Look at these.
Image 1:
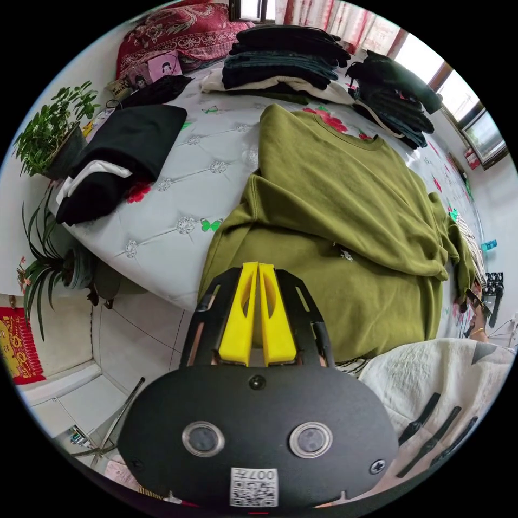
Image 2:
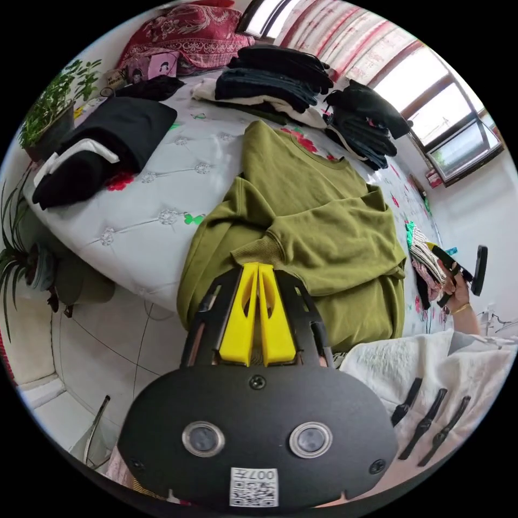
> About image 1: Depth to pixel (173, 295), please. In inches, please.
Its depth is about 10.3 inches.
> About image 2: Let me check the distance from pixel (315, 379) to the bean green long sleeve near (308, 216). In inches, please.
Just about 13.0 inches.
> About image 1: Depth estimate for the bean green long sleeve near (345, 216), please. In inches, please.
The depth is 10.3 inches.
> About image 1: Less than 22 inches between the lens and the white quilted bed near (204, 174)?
Yes
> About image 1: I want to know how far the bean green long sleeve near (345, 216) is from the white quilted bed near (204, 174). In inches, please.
It comes to 12.4 inches.
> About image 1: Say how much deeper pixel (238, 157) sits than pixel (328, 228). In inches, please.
That's about 2.5 inches.
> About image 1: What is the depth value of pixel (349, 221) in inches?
It's about 10.3 inches away.
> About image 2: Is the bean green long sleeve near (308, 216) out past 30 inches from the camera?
No
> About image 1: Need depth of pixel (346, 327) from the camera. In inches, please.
I'd estimate 9.5 inches.
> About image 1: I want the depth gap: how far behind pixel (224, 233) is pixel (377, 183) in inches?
1.5 inches farther.
